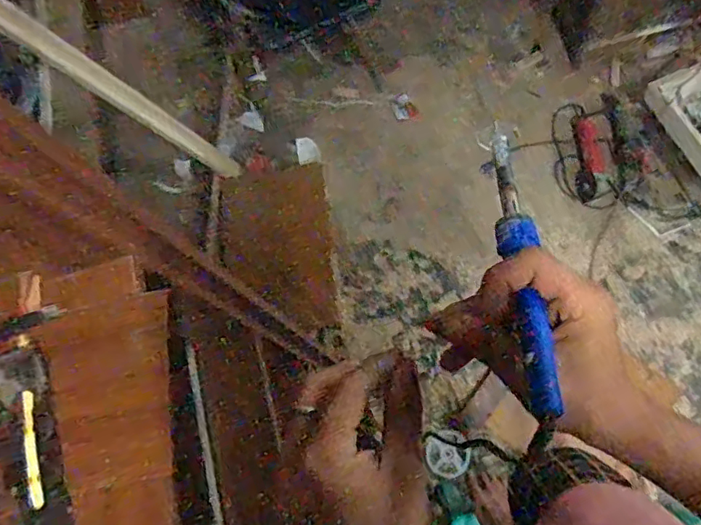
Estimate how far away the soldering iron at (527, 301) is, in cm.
35.3
